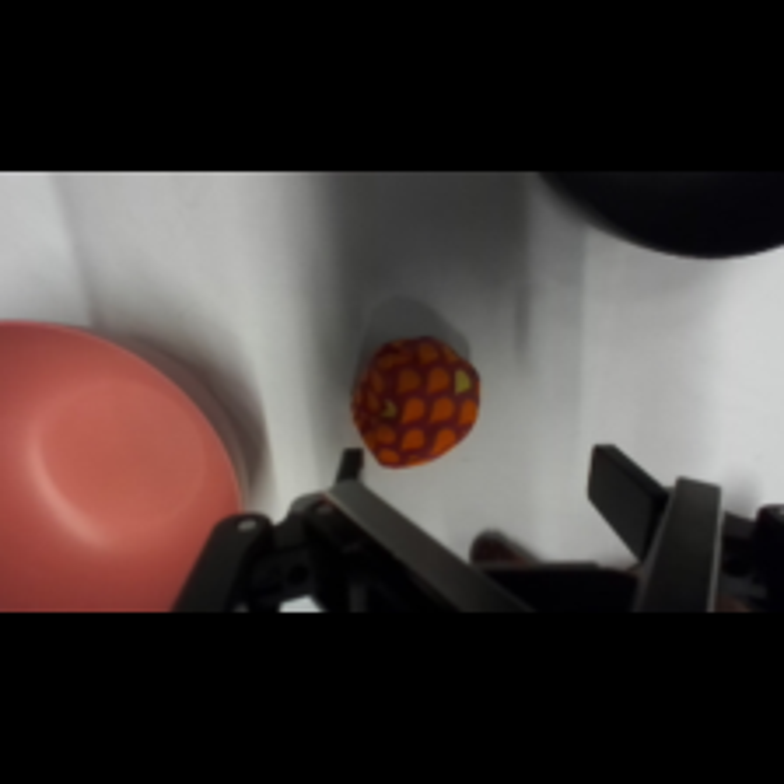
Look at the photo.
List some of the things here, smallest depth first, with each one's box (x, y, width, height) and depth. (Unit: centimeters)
1. orange patterned ball: [354, 340, 126, 129]; 20.0 cm
2. black bowl: [546, 172, 238, 87]; 20.7 cm
3. pink bowl: [0, 322, 242, 290]; 25.3 cm

